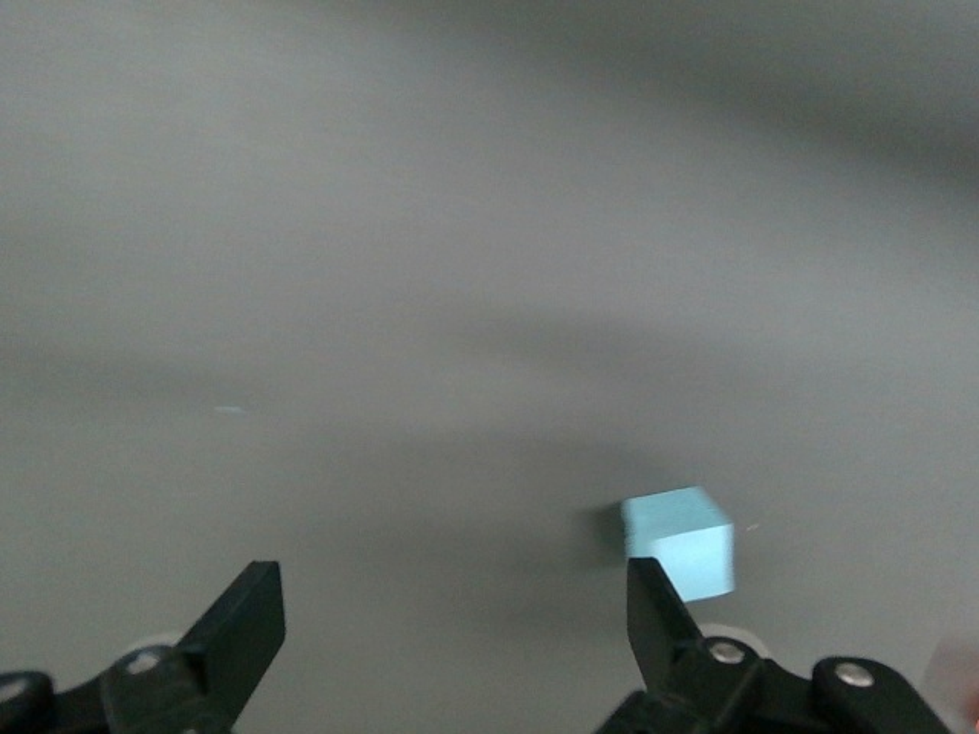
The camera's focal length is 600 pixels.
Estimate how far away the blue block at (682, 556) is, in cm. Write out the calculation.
Actual size ≈ 9.0 cm
Endpoints: (670, 491), (691, 600)
Apparent size = √((691 − 670)² + (600 − 491)²) = 111 px
Depth = focal length × actual size / apparent size = 600 × 9.0 / 111 = 48.6 cm
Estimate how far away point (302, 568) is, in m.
0.463
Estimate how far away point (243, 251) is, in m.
0.389
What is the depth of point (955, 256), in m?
0.444
